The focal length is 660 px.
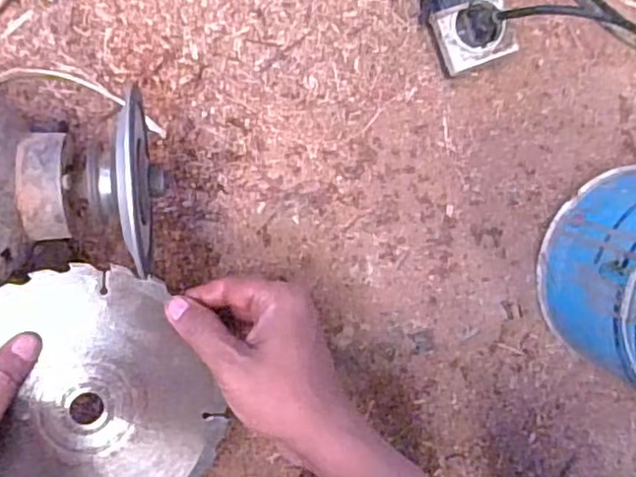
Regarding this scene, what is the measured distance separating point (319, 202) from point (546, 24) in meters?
0.272

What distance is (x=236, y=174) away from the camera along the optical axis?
0.555 m

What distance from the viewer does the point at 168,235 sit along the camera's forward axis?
547 millimetres

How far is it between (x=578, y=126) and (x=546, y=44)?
0.081 metres

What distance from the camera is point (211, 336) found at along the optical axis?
15.53 inches

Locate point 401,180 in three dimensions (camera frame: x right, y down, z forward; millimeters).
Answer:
(74, -52, 577)

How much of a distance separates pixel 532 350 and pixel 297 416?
12.29 inches

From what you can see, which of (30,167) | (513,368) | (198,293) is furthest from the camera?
(513,368)

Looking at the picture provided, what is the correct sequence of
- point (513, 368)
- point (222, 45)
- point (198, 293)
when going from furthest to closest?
point (513, 368)
point (222, 45)
point (198, 293)

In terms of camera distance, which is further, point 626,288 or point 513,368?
point 513,368

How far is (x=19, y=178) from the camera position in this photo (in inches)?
14.90

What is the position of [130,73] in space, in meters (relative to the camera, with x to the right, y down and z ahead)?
(-0.153, -0.136, 0.536)

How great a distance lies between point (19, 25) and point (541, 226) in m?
0.475

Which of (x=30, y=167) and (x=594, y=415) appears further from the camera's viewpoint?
(x=594, y=415)

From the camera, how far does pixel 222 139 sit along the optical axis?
0.550 meters

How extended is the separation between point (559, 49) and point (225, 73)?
310mm

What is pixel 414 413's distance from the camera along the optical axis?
59.3 centimetres

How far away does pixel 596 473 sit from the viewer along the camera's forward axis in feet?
2.047

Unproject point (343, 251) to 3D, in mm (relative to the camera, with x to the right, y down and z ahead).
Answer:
(22, 11, 569)

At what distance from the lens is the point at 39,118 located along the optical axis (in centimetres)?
53.5

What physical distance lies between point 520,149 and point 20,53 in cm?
43.4

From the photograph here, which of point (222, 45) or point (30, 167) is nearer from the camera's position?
point (30, 167)

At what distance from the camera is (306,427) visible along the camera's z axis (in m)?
0.370
